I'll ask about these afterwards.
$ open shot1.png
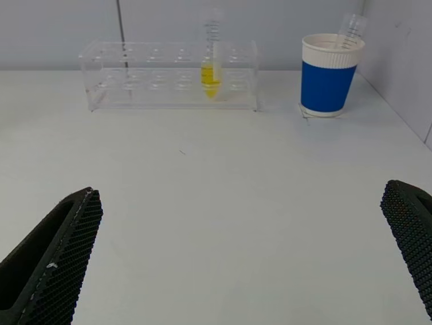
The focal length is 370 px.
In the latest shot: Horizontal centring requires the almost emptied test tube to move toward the left.
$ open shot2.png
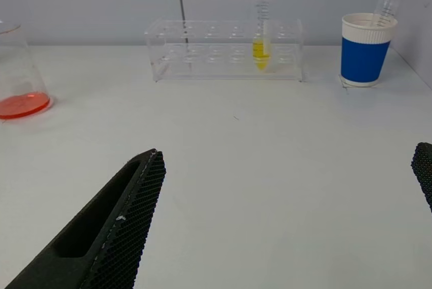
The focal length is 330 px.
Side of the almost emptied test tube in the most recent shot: right.
